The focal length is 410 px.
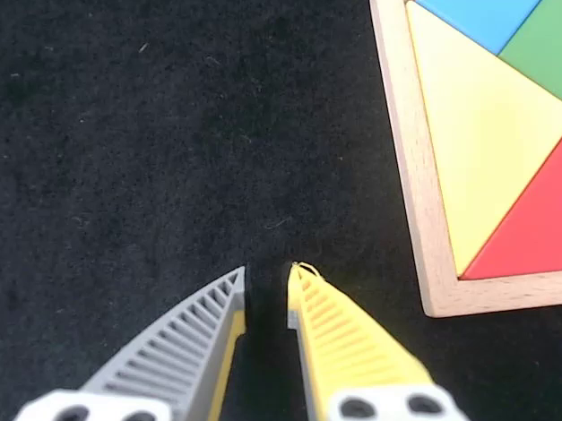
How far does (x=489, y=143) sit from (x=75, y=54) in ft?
0.496

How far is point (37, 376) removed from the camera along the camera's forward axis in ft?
0.436

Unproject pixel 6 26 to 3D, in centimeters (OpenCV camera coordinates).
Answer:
(-10.3, -6.9, 14.8)

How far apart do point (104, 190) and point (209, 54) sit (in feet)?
0.202

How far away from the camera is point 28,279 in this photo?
0.137 metres

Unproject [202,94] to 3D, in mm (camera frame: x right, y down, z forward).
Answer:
(-28, -42, 146)

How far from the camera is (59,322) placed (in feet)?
0.443

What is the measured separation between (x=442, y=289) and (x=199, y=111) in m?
0.103

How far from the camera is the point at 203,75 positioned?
5.77 inches

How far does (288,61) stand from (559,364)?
137 millimetres

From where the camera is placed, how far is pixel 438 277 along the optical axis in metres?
0.137

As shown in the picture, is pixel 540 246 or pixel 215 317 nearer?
pixel 215 317

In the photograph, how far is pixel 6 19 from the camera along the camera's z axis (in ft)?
0.488

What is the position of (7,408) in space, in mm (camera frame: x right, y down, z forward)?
(-90, 65, 131)

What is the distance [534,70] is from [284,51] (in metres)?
0.089

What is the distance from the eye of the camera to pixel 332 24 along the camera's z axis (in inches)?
5.90

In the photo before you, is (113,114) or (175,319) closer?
(175,319)

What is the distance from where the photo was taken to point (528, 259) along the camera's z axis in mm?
138

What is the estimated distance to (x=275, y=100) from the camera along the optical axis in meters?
0.146

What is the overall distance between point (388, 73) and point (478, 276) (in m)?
0.076

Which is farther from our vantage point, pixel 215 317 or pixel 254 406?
pixel 254 406
